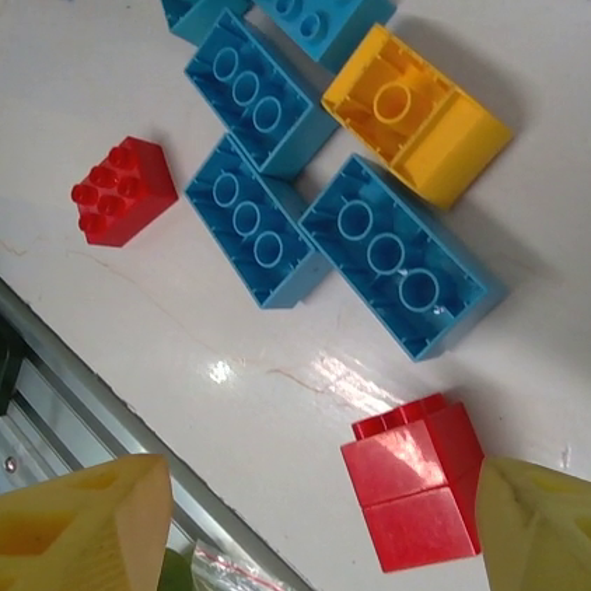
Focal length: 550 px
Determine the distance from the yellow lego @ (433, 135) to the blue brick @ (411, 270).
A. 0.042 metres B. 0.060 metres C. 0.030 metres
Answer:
A
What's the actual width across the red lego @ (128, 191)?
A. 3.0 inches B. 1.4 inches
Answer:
B
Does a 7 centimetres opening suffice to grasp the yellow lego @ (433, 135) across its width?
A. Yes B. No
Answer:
A
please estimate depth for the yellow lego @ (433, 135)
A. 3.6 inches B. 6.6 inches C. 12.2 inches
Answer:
B
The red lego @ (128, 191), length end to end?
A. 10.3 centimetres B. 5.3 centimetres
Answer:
B
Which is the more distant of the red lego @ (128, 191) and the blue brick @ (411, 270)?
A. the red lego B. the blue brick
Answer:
A
